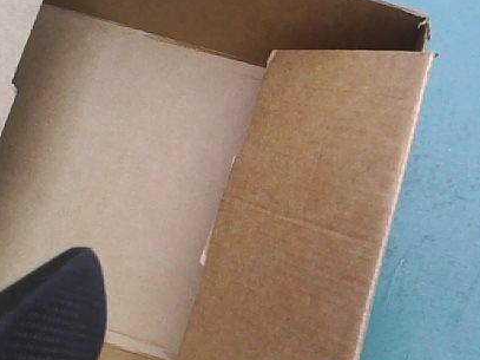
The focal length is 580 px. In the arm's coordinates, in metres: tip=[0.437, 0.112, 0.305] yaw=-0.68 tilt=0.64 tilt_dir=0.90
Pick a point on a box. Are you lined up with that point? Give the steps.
Box: at (209, 128)
Spot straight below the gripper: (318, 295)
Offset right in the picture: about -0.068 m
Offset up in the picture: about 0.099 m
Picture right, in the arm's axes = (cos(yaw), sin(yaw)) = (cos(-0.68), sin(-0.68)) = (0.778, -0.629)
Picture up, in the arm's axes = (-sin(yaw), cos(yaw)) = (0.629, 0.778)
Move = offset right * picture right + offset up * picture up = -0.068 * (0.778, -0.629) + 0.099 * (0.629, 0.778) = (0.009, 0.120) m
Goal = tip + move = (0.437, 0.112) + (0.009, 0.120) = (0.446, 0.232) m
Distance to move = sqrt(0.009^2 + 0.120^2) = 0.120 m
Lined up (within 0.02 m)? 0.120 >= 0.02, so no
